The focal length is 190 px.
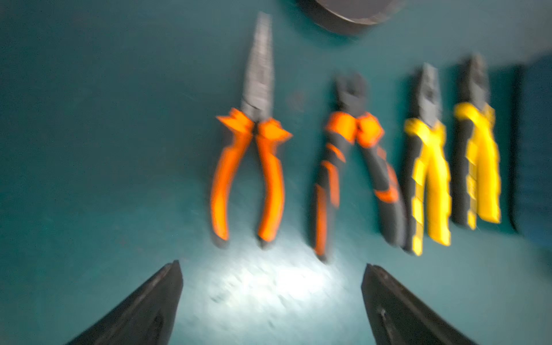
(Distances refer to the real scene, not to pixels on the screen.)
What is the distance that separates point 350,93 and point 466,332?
30.9cm

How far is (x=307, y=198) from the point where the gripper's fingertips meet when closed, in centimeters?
9.0

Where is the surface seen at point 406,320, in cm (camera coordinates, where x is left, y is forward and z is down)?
(-4.8, 6.9, 5.2)

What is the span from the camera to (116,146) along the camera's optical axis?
13.6 centimetres

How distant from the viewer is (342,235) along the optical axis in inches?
7.37

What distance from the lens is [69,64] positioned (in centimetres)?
12.7

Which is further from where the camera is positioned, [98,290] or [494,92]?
[494,92]

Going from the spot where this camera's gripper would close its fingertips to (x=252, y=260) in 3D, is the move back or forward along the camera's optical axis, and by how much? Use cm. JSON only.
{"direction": "forward", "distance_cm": 7.0}

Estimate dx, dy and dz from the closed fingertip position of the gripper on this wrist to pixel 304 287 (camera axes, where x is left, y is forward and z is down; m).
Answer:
(-0.029, 0.083, 0.054)

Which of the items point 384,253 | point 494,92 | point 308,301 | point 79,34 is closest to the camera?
point 79,34

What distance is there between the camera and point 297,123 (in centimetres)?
17.1

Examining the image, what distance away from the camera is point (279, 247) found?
0.560 ft

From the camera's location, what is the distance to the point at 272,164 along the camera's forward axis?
0.490ft

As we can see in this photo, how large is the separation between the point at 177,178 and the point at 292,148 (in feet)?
0.31

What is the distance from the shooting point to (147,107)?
0.14m

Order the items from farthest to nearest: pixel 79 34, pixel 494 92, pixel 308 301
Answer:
pixel 494 92 > pixel 308 301 > pixel 79 34

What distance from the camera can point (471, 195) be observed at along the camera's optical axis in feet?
0.69

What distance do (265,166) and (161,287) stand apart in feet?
0.32

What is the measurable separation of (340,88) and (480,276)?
0.28 metres

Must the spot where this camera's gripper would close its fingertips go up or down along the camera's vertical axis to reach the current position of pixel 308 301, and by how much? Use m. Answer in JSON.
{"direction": "down", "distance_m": 0.067}

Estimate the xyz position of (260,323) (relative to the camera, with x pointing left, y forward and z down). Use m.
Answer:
(0.011, 0.169, 0.128)

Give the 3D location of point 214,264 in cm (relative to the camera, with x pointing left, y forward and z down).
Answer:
(4.7, 15.7, 7.4)

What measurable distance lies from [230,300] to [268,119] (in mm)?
143

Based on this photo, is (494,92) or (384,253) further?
(494,92)

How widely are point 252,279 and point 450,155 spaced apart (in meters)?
0.25

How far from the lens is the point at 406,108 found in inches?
7.94

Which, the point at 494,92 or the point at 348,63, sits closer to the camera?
the point at 348,63
